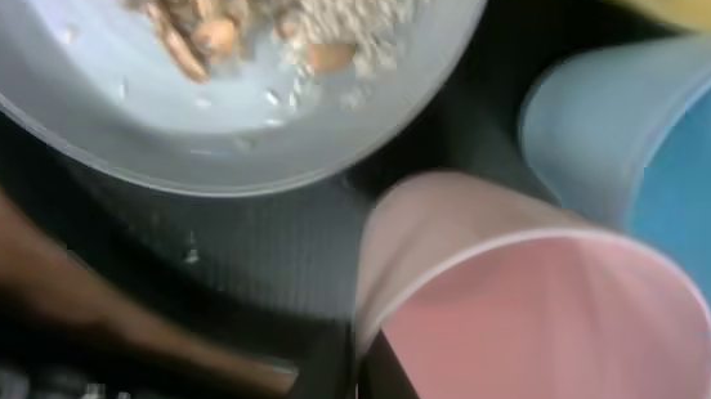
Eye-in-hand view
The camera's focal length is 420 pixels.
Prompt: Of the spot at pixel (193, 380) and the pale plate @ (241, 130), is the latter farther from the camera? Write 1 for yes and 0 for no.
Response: 0

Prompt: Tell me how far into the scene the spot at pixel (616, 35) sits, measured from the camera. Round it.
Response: 0.17 m

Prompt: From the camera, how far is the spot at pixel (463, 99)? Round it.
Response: 0.17 m

